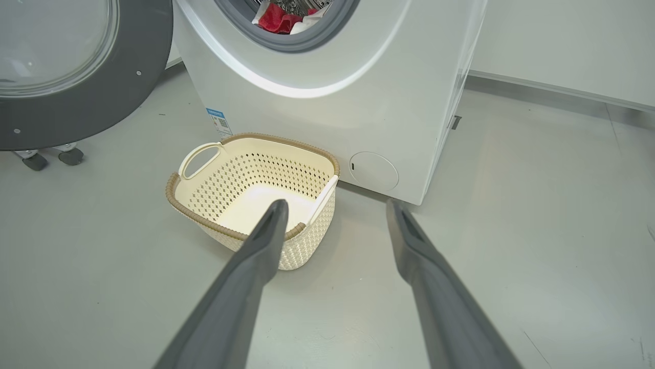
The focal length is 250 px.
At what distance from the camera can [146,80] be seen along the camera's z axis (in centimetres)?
45.3

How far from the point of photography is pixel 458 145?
0.715m

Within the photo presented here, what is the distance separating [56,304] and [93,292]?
0.232 feet

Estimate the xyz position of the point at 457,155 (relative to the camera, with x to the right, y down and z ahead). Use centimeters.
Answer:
(35.2, -13.0, 69.1)

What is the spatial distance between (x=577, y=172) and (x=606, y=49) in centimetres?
35.1

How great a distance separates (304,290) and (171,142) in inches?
27.19

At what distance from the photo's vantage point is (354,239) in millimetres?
533

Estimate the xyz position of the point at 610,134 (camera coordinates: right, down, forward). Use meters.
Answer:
(0.828, -0.199, 0.713)

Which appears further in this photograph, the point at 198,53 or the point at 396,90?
the point at 198,53

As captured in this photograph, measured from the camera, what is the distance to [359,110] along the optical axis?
0.443m

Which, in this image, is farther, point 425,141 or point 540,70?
point 540,70

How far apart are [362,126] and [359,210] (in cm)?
19.6

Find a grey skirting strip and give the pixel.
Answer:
(542, 88)

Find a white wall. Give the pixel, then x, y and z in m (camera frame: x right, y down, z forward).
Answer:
[563, 35], at (0.639, -0.453, 0.664)

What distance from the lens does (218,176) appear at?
21.42 inches

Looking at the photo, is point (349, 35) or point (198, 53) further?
point (198, 53)

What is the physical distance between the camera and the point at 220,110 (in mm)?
628

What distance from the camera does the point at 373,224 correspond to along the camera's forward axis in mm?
556

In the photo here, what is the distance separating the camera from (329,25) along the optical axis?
0.384 m
